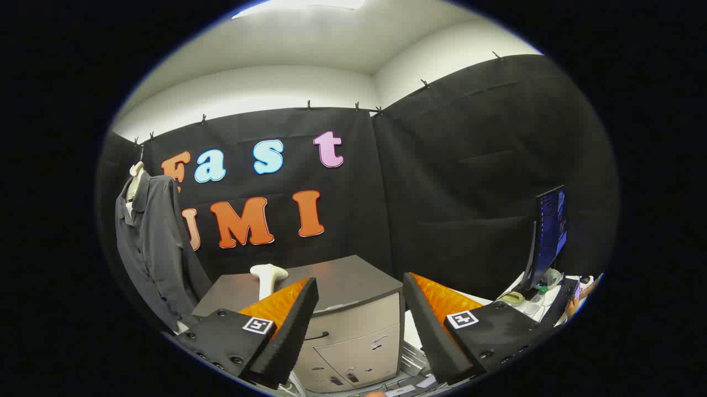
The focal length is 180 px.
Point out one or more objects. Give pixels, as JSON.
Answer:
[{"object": "dark grey shirt", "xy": [155, 242]}, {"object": "white desk", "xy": [541, 312]}, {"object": "grey cabinet", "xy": [353, 325]}, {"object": "monitor", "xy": [549, 231]}, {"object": "white garment steamer", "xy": [268, 278]}]

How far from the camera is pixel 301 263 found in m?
0.763
